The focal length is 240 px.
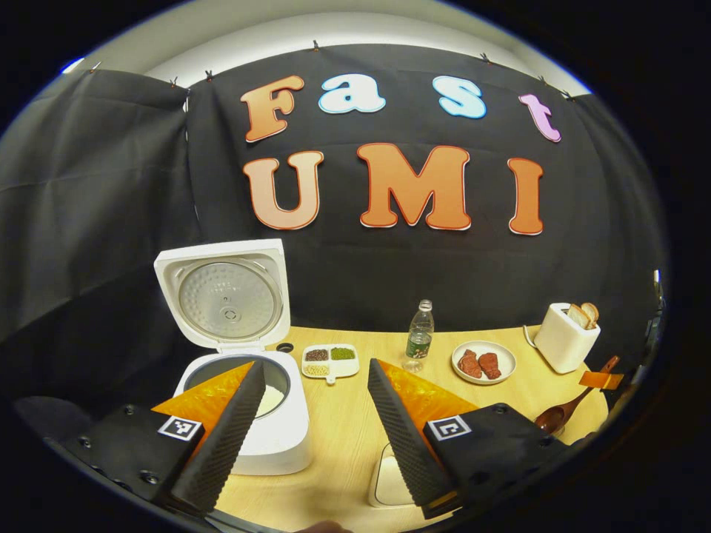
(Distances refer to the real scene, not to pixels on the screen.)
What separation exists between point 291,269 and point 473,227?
2.191ft

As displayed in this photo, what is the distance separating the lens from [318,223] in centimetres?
79.5

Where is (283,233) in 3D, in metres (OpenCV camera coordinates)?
(-0.266, -0.141, 0.843)

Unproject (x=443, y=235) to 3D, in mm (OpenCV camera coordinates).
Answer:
(278, -108, 704)

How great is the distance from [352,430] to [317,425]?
0.075 meters

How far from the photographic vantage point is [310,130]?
69.7 cm

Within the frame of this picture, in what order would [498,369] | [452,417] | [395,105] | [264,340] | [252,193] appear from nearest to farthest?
1. [452,417]
2. [264,340]
3. [498,369]
4. [395,105]
5. [252,193]

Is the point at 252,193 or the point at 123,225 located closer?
the point at 123,225

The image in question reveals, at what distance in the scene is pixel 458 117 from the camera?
0.585m

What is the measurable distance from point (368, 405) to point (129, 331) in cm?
80.4

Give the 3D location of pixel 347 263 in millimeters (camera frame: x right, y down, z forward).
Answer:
(-26, -13, 807)

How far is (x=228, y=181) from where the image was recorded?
0.833m

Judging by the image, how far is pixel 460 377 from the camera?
542 millimetres

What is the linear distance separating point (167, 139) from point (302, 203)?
0.740 m

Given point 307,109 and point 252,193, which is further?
point 252,193

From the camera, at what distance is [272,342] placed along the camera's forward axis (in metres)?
0.452

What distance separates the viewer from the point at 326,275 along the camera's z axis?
840 millimetres

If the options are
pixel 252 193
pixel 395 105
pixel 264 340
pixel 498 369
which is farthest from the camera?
pixel 252 193

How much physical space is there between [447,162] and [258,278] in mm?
659

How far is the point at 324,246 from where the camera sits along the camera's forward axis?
2.665ft

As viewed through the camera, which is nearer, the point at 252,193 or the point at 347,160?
the point at 347,160

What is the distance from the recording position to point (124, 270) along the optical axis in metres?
0.497

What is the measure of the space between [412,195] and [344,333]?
56.3 cm
